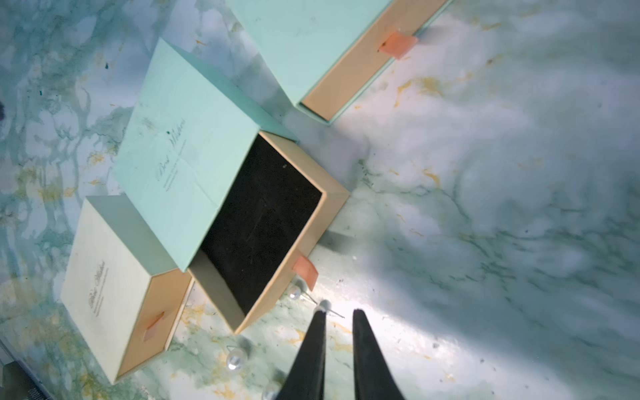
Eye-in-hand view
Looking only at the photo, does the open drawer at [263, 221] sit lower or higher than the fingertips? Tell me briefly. In the photo, the open drawer at [263, 221] appears higher than the fingertips.
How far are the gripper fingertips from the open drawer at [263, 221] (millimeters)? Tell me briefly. It measures 59 mm.
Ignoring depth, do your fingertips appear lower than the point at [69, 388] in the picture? No.
